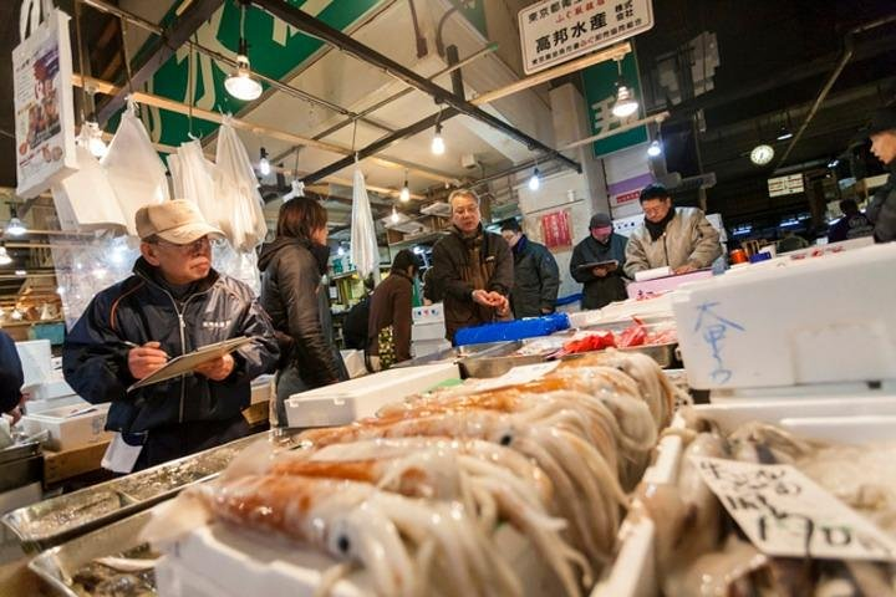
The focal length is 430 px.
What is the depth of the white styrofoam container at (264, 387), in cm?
441.8
